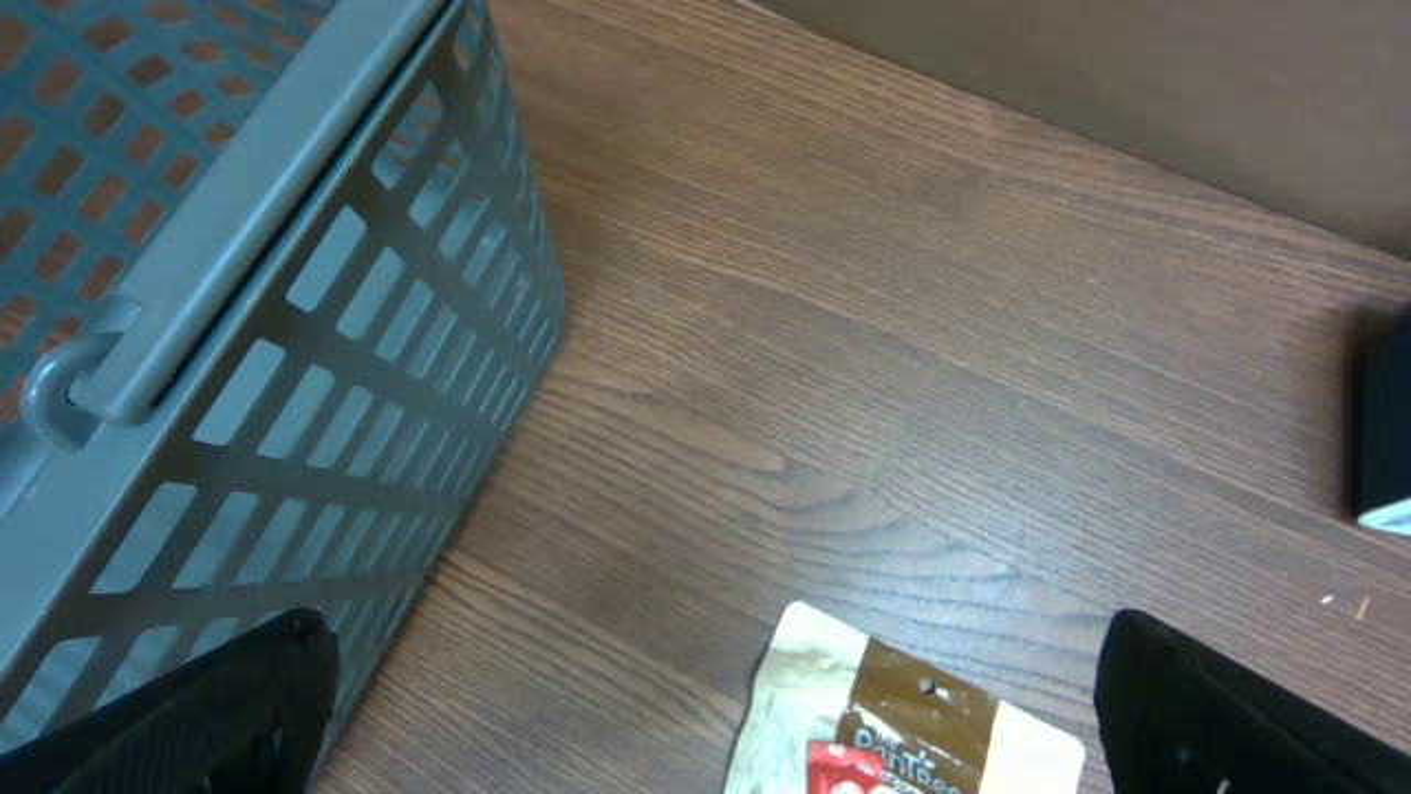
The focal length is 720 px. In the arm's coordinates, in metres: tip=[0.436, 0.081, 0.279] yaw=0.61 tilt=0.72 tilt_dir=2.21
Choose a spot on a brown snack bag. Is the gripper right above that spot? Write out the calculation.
Brown snack bag: pixel (845, 693)
Going straight down, the gripper lands at: (716, 609)
Error right in the image ≈ 0.063 m
Error up in the image ≈ -0.039 m
Image right, in the arm's axes = (cos(yaw), sin(yaw)) = (cos(0.61), sin(0.61)) = (0.820, 0.573)
Image up, in the arm's axes = (-sin(yaw), cos(yaw)) = (-0.573, 0.820)
Move = error right * image right + error up * image up = 0.063 * (0.820, 0.573) + (-0.039) * (-0.573, 0.820) = (0.074, 0.004) m
Target = tip + move = (0.436, 0.081) + (0.074, 0.004) = (0.510, 0.085) m
Distance to move = sqrt(0.074^2 + 0.004^2) = 0.074 m
Lined up (within 0.02 m)? 0.074 >= 0.02, so no
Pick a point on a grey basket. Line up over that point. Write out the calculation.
Grey basket: pixel (272, 404)
Going straight down, the gripper lands at: (716, 609)
Error right in the image ≈ -0.114 m
Error up in the image ≈ 0.054 m
Image right, in the arm's axes = (cos(yaw), sin(yaw)) = (cos(0.61), sin(0.61)) = (0.820, 0.573)
Image up, in the arm's axes = (-sin(yaw), cos(yaw)) = (-0.573, 0.820)
Move = error right * image right + error up * image up = -0.114 * (0.820, 0.573) + 0.054 * (-0.573, 0.820) = (-0.124, -0.021) m
Target = tip + move = (0.436, 0.081) + (-0.124, -0.021) = (0.312, 0.060) m
Distance to move = sqrt((-0.124)^2 + (-0.021)^2) = 0.126 m
Lined up before moving (within 0.02 m)? 0.126 >= 0.02, so no
